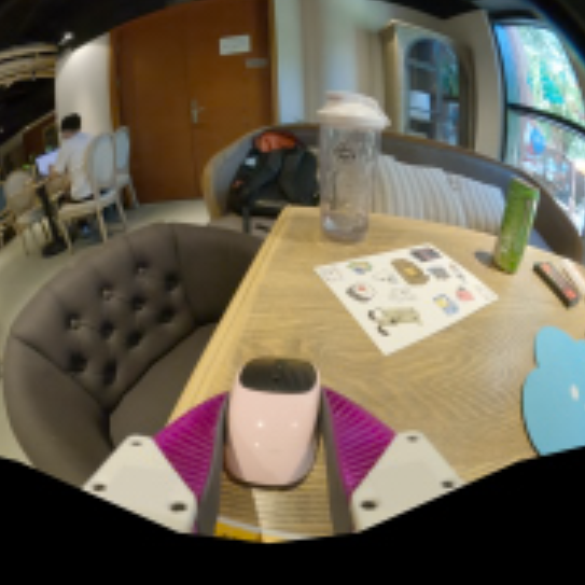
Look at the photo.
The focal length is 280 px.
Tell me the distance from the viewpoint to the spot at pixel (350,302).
The depth is 30.2cm.

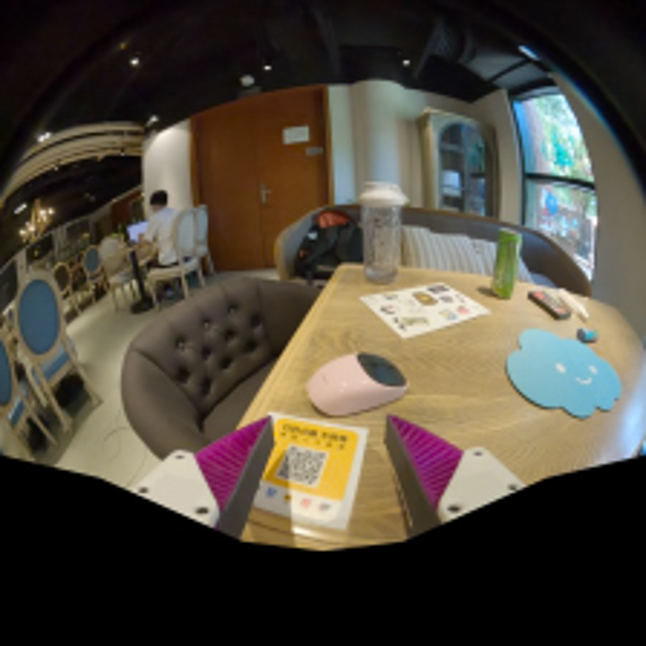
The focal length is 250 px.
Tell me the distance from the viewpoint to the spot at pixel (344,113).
The depth is 219.4cm.

